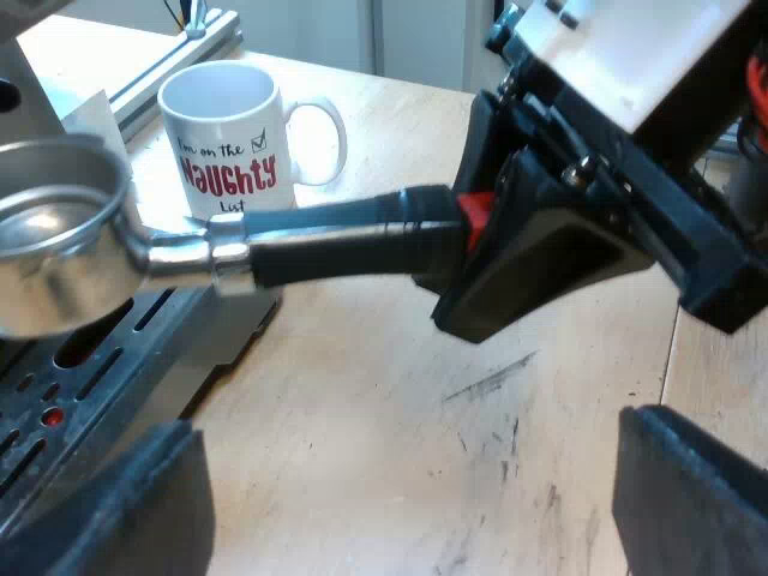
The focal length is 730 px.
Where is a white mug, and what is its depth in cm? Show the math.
Location: (211, 144)
Opposite edges: (176, 155), (336, 109)
Span in the image = √((336 − 176)² + (155 − 109)²) = 166 px
Physical span ≈ 11.5 cm
Depth = focal length × physical span ÷ span in the image = 730 × 11.5 ÷ 166 = 50.6 cm
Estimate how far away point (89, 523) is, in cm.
8.4
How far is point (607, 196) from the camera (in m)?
0.206
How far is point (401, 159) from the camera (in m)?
0.601
